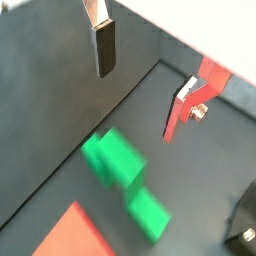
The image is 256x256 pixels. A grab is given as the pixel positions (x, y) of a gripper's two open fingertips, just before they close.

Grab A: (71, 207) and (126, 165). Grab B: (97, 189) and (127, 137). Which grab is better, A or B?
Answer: B

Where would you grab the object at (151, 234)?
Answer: [[106, 195], [132, 146]]

